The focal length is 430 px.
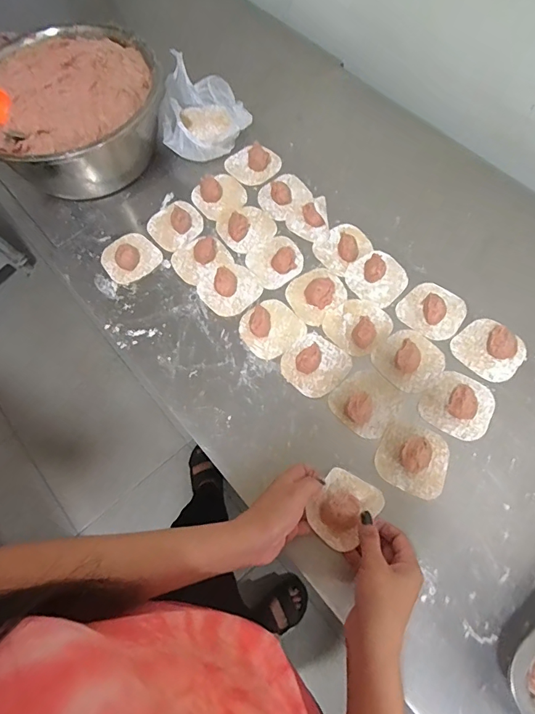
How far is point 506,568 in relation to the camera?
0.442m

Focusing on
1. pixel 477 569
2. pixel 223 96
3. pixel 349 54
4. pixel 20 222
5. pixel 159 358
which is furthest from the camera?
pixel 20 222

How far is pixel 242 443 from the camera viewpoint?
0.513 meters

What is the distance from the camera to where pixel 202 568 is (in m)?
0.366

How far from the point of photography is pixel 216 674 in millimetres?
247

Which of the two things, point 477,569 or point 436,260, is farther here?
point 436,260

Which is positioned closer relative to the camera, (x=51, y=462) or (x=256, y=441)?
(x=256, y=441)

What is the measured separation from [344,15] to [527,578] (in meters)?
0.900

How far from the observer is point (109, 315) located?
0.583m

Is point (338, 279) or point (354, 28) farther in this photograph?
point (354, 28)

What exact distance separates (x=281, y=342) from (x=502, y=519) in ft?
1.055

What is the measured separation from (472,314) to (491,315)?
0.99 inches

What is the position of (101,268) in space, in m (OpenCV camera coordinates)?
(-0.240, -0.128, 0.615)

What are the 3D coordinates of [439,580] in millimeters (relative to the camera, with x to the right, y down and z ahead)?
(179, 233, 444)

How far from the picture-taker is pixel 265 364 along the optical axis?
548 mm

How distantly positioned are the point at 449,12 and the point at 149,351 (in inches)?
28.20

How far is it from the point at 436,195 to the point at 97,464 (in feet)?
3.935

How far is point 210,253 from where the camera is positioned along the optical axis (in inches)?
23.94

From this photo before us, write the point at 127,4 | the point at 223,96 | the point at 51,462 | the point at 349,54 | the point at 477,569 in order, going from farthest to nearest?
the point at 51,462
the point at 127,4
the point at 349,54
the point at 223,96
the point at 477,569

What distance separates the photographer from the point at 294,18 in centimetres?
80.3

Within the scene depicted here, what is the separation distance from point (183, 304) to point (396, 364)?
11.50 inches

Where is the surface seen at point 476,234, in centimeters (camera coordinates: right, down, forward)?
(30.0, -17.6, 61.0)

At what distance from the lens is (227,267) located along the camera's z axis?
603 millimetres
